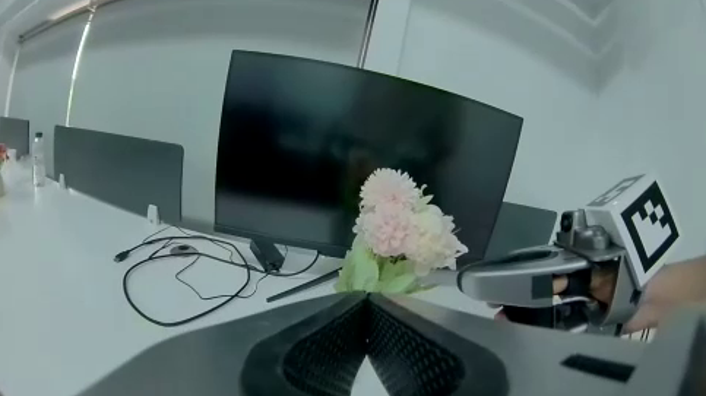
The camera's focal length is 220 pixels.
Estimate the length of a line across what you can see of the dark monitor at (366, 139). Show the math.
Real size: about 34.6 cm
Edges: (343, 253), (380, 74)
Size in pixels = sqrt((380 - 343)^2 + (253 - 74)^2) = 183 px
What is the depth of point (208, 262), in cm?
44.2
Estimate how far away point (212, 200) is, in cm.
77.3
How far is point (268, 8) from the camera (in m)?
0.67
